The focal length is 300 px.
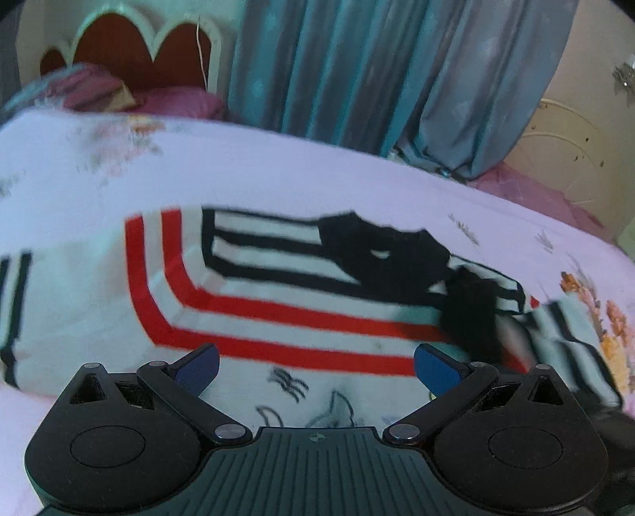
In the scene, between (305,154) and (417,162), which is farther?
(417,162)

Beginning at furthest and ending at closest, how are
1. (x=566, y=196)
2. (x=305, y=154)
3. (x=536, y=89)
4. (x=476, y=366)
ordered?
(x=566, y=196)
(x=536, y=89)
(x=305, y=154)
(x=476, y=366)

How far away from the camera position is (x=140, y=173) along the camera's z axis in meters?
0.318

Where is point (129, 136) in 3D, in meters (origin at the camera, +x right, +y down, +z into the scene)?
(-0.292, -0.213, 0.362)

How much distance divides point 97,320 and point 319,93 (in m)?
1.377

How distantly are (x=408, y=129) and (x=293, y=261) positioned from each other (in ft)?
4.273

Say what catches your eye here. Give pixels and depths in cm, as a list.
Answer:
- small striped sweater [278,294]: 24.7 cm
- red headboard [131,60]: 104.8 cm
- pale floral sheet [278,167]: 38.4 cm
- black cuff [470,314]: 27.3 cm

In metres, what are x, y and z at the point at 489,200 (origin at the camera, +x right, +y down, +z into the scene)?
(0.324, -0.136, 0.479)

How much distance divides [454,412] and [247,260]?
0.223 m

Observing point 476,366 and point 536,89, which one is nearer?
point 476,366

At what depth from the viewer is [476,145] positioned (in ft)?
4.022

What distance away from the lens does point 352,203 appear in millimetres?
363

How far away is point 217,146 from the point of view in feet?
1.280

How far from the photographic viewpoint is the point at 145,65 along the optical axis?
109.0 cm

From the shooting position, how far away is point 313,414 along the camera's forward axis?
18.9 centimetres

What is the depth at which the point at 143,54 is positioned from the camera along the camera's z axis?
104.6 cm

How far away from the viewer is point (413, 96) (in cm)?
115.2

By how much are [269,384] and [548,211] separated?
1.706 metres
